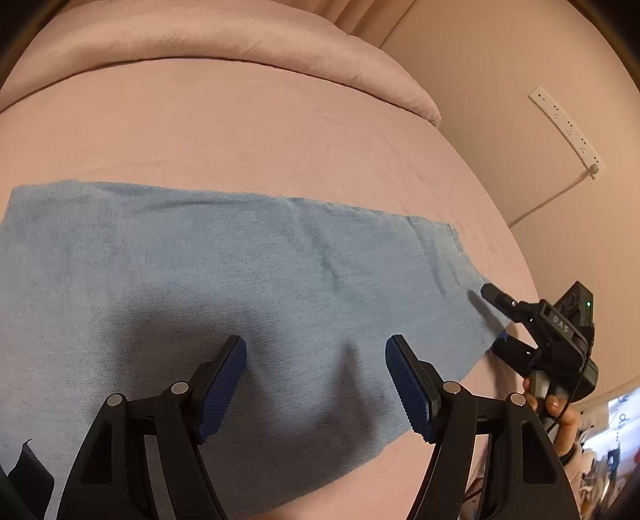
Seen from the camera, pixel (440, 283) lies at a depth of 20.6 centimeters.
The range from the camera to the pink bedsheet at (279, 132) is 20.5 centimeters.
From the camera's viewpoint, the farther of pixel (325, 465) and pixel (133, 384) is pixel (325, 465).
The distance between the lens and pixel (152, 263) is 10.5 centimeters.
